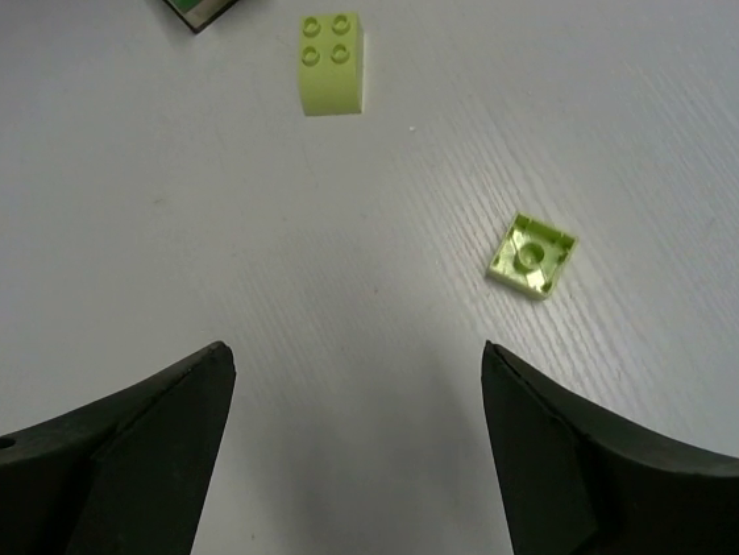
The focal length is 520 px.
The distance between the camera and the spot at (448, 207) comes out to 0.273m.
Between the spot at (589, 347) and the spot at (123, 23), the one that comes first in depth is the spot at (589, 347).
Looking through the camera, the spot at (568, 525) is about 0.081m away.
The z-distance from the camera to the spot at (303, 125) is 0.294m.
